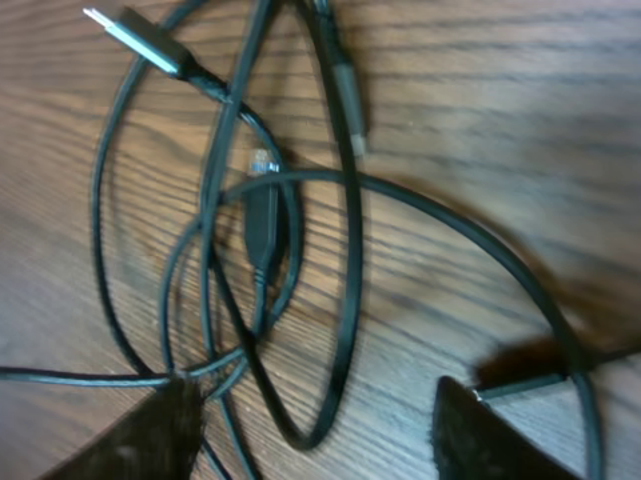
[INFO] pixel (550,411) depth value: 119 millimeters
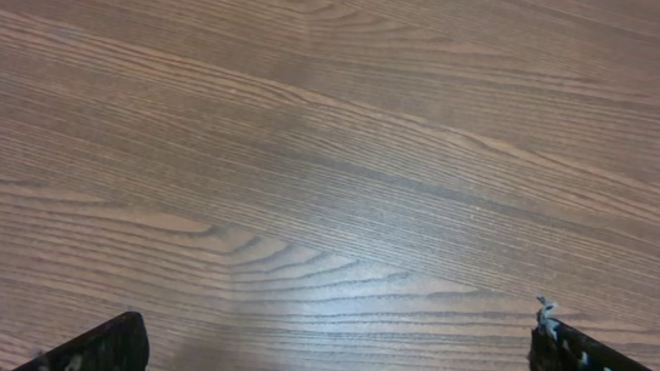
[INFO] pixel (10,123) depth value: 365 millimeters
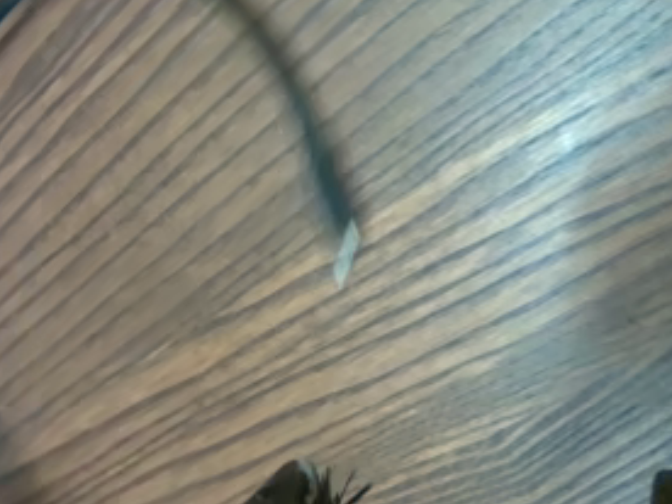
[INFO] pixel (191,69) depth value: 250 millimeters
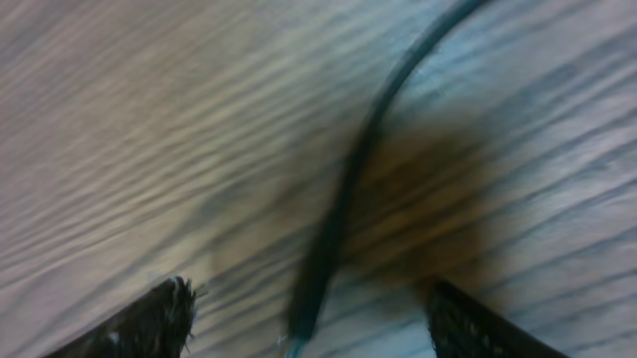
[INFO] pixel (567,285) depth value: 91 millimeters
